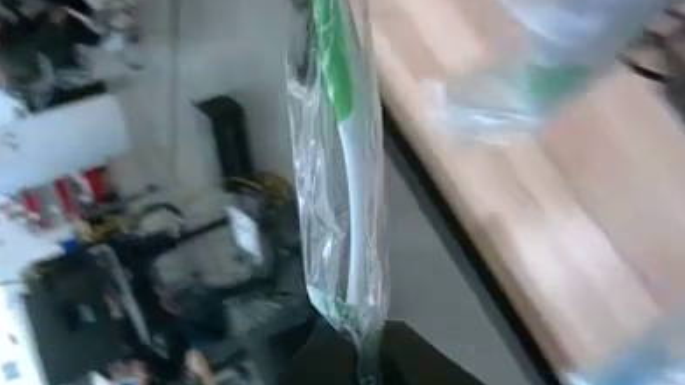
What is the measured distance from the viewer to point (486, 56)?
0.46 metres

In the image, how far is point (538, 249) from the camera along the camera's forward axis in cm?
47.2

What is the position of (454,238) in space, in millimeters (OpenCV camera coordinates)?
(109, 46, 561)

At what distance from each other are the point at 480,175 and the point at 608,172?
124 millimetres

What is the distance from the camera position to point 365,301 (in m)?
0.10

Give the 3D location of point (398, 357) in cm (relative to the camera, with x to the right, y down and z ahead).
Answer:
(0.9, 2.6, 8.6)

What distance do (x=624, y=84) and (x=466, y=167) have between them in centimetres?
16.9

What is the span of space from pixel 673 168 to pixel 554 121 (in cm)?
8.8

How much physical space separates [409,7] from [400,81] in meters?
0.07

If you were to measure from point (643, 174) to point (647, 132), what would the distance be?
2.8 cm

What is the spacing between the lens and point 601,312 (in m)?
0.44

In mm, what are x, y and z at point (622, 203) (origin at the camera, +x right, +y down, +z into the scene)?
(189, 9, 394)

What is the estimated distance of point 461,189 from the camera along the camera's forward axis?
0.53 metres

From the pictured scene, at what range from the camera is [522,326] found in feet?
1.70

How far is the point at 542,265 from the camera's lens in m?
0.47

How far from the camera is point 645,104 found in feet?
1.18

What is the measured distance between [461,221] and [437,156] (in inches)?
2.59

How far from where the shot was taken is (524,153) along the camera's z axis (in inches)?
17.86
